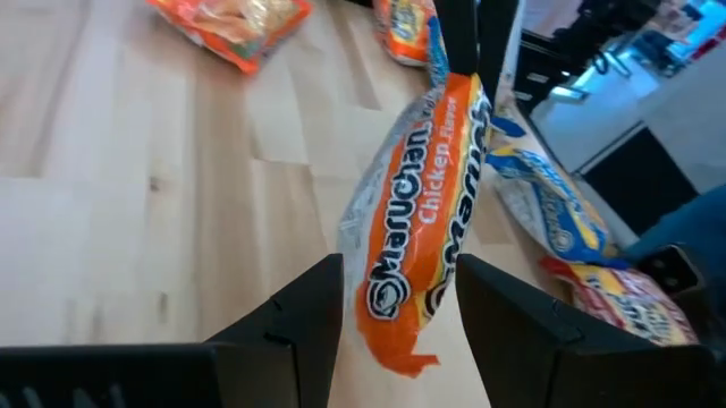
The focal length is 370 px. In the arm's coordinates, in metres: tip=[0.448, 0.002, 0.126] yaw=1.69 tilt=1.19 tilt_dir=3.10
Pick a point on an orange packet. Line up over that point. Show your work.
Orange packet: pixel (422, 215)
Where the gripper would land: (398, 274)
Gap right in the picture ≈ 0.004 m
Gap up in the picture ≈ 0.016 m
Picture right, in the arm's axes = (cos(yaw), sin(yaw)) = (cos(1.69), sin(1.69)) = (-0.119, 0.993)
Picture up, in the arm's axes = (-sin(yaw), cos(yaw)) = (-0.993, -0.119)
Move = gap right · picture right + gap up · picture up = 0.004 · (-0.119, 0.993) + 0.016 · (-0.993, -0.119) = (-0.016, 0.002) m
Target = tip + move = (0.448, 0.002) + (-0.016, 0.002) = (0.432, 0.004) m
Distance to move = √((-0.016)² + 0.002²) = 0.016 m
Already lined up (within 0.02 m)? 0.016 < 0.02, so yes
